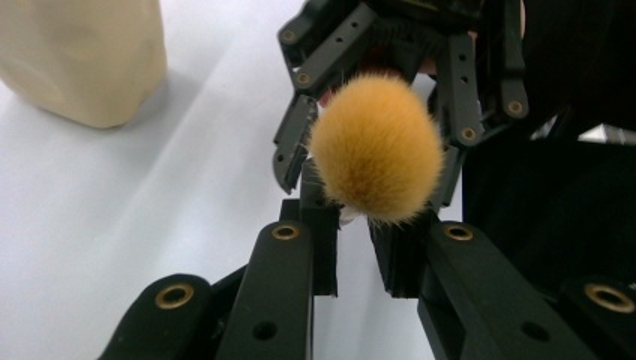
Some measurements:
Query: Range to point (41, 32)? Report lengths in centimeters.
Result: 15.7 cm
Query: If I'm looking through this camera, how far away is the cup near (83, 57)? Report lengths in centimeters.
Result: 17.2 cm
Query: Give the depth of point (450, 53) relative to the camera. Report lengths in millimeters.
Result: 138 mm
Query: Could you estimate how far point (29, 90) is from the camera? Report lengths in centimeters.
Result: 20.4 cm
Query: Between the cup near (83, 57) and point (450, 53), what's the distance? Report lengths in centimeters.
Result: 18.5 cm
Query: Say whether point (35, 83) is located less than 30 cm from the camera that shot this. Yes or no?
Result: yes
